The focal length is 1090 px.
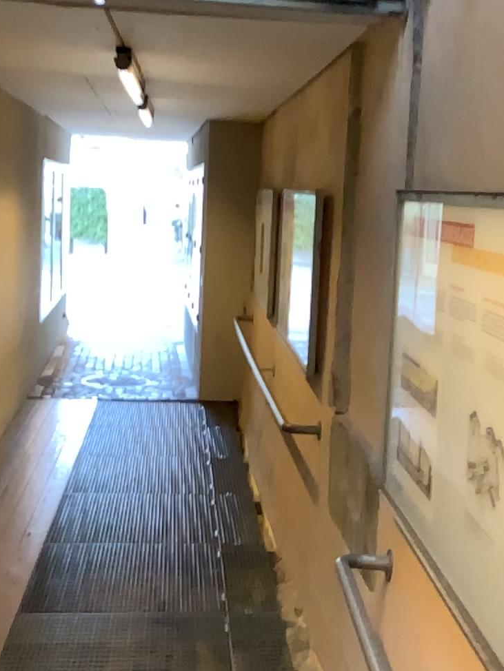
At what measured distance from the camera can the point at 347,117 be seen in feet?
15.7

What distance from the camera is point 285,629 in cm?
485

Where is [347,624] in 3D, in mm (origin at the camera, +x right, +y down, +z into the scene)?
(355, 1075, 4091)

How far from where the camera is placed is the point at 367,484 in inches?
157

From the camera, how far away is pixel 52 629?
4782 millimetres

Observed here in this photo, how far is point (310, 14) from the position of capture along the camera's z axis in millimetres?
3760

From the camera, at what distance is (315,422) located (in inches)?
195

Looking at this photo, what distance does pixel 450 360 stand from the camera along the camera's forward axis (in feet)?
8.07

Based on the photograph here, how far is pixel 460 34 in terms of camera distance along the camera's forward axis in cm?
265

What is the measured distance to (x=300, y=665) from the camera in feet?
14.9
